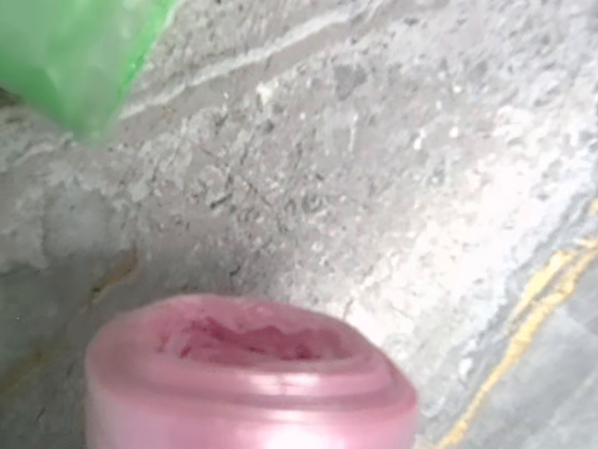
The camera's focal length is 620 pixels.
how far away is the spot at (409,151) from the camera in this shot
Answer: It's about 10.8 cm away.
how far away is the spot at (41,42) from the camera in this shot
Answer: It's about 6.5 cm away.
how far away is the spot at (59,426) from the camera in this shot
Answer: It's about 10.4 cm away.
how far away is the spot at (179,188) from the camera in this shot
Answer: It's about 10.2 cm away.
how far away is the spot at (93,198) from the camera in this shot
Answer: It's about 10.0 cm away.
